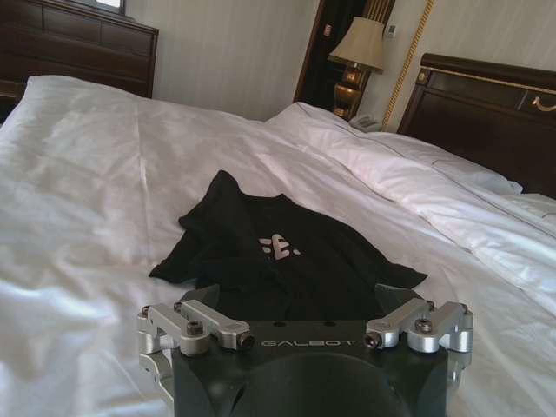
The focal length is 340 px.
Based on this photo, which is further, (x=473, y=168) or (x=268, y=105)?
(x=268, y=105)

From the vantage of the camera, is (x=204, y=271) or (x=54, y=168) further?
(x=54, y=168)

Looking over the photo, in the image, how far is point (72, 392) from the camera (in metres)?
0.315

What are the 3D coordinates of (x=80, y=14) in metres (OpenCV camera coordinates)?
(-1.424, -1.428, 2.419)

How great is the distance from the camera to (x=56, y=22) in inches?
93.86

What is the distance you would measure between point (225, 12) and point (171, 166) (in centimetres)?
295.3

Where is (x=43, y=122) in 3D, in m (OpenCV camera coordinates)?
(-0.651, -0.251, 0.932)

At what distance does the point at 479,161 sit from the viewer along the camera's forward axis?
1.912 meters

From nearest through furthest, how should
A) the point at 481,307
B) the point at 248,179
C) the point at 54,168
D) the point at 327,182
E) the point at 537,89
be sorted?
the point at 481,307
the point at 54,168
the point at 248,179
the point at 327,182
the point at 537,89

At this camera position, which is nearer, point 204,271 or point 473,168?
point 204,271

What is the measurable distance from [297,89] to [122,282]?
3672 millimetres

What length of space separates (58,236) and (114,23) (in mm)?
2639

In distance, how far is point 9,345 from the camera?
33.5 cm

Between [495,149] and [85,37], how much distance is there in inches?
111.74

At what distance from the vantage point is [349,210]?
0.915 meters

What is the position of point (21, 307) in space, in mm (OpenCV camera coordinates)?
(-288, 105, 377)

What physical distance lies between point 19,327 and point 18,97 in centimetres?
131.5

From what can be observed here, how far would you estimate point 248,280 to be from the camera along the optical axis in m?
0.502

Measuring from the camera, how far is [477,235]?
85.7 cm

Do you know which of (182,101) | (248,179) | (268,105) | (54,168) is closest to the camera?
(54,168)

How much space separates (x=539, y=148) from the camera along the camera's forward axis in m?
1.643

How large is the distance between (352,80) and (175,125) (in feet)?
6.009

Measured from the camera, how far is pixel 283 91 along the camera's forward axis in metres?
3.805
